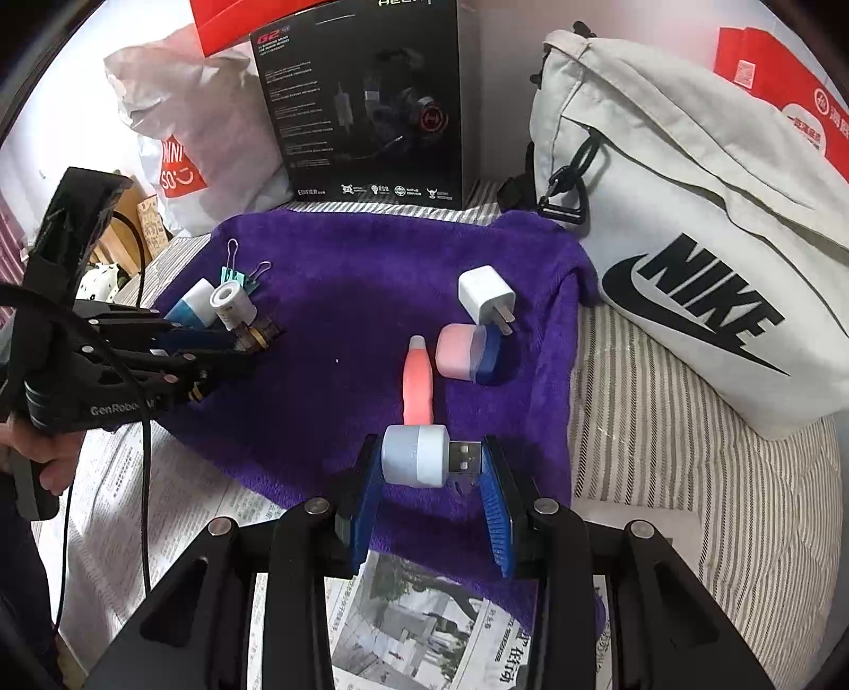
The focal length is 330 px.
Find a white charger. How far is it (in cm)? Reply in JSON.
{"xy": [486, 295], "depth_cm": 19.1}
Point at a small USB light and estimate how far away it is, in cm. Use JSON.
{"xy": [424, 456], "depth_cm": 10.5}
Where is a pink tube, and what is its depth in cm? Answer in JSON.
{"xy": [418, 384], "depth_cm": 17.5}
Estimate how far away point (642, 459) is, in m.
0.156
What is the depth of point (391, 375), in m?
0.194
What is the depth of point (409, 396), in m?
0.172
